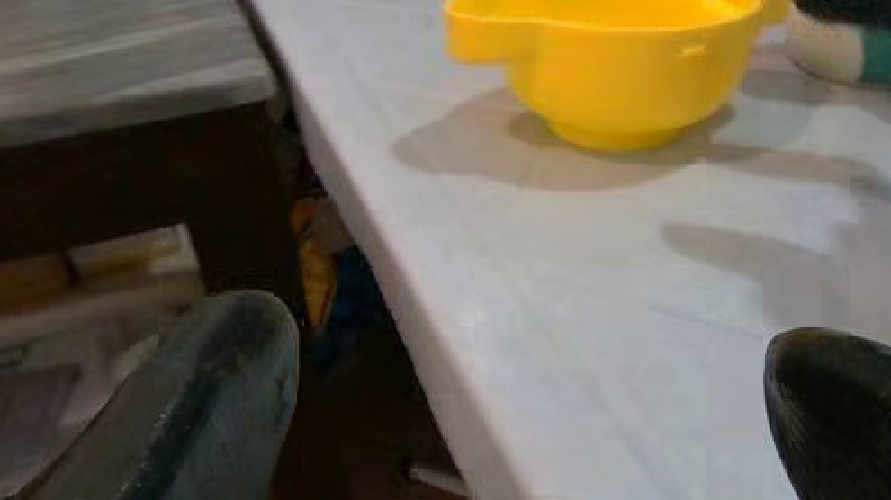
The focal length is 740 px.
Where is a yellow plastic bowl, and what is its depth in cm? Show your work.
Position in the image: (621, 49)
Endpoints: (452, 54), (747, 54)
Apparent size = 747 - 452 = 295 px
Physical size ~ 11.0 cm
Distance from the camera = focal length * physical size / apparent size = 740 * 11.0 / 295 = 27.6 cm
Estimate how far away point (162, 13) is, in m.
0.46
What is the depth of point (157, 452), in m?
0.06
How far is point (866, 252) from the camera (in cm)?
24.5
